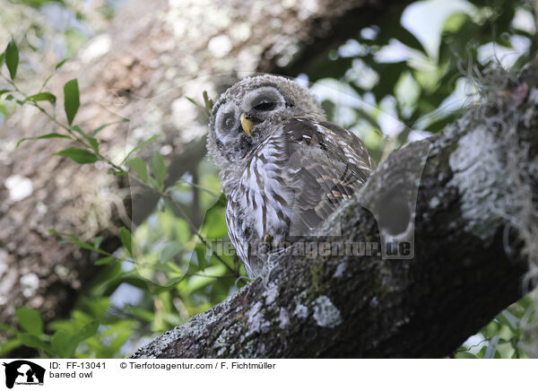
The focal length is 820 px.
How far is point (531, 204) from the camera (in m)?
0.805
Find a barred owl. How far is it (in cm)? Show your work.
Location: (279, 164)
Edges: (261, 272), (273, 76)
Size in the image = √((273 - 261)² + (272 - 76)²) = 196 px
Real size ≈ 26.1 cm
Distance from the camera = focal length × real size / size in the image = 820 × 26.1 / 196 = 109.2 cm
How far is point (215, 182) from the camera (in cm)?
108.1
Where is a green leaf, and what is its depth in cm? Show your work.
Location: (43, 137)
Edges: (17, 142), (70, 137)
Size in the image = √((70 - 17)² + (142 - 137)²) = 53 px
Real size ≈ 8.0 cm
Distance from the camera = focal length × real size / size in the image = 820 × 8.0 / 53 = 123.8 cm
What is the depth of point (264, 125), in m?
1.097
